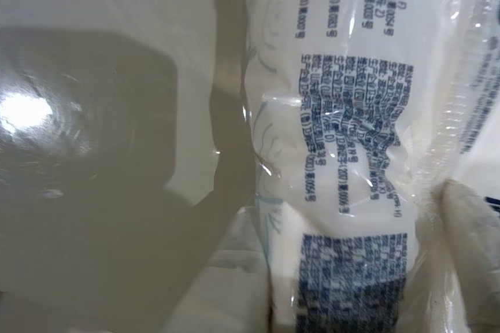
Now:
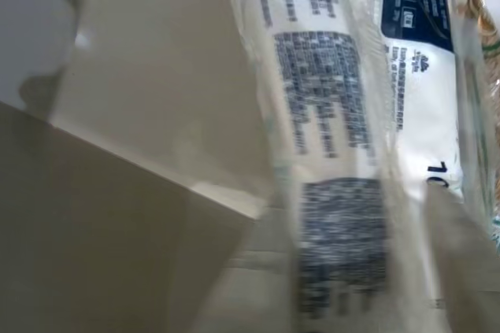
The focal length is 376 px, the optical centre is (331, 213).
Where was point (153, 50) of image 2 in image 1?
out of view
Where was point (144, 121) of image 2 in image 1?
out of view
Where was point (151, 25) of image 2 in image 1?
out of view
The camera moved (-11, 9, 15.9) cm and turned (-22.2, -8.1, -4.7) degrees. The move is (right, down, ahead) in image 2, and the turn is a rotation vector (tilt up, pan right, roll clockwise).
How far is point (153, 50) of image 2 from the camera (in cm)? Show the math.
In image 1: out of view, so can't triangulate
Depth ≈ 22.5 cm
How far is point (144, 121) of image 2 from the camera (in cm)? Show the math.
In image 1: out of view, so can't triangulate
Depth ≈ 24.6 cm
